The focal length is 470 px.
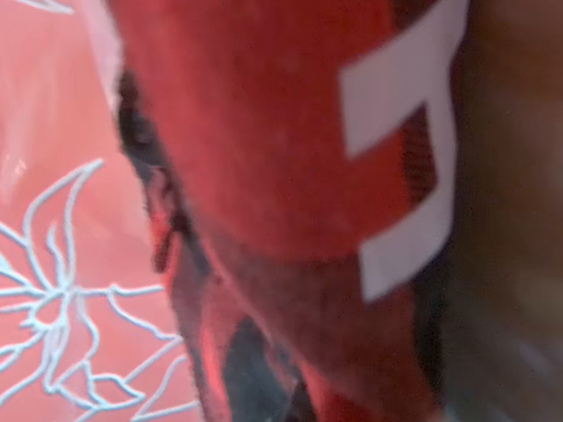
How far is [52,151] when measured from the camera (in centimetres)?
54.3

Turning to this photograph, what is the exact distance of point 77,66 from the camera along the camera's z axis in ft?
1.71

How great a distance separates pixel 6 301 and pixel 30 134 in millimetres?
177

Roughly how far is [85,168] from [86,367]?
23.4 centimetres

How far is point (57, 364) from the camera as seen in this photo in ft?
2.07

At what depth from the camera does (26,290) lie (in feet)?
1.93

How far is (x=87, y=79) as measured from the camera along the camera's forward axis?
0.53 m

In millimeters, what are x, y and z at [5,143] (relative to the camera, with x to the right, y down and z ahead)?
(-280, -71, 528)

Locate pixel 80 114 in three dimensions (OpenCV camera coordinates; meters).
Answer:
(-0.214, -0.102, 0.538)

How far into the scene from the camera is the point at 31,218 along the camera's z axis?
56.1 cm

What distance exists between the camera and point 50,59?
1.678 ft

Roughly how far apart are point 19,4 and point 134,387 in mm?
445

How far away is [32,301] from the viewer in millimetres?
593

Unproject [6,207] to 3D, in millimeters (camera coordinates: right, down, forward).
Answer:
(-284, -10, 551)

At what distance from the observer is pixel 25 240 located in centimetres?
56.7

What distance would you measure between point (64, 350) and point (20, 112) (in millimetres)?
267
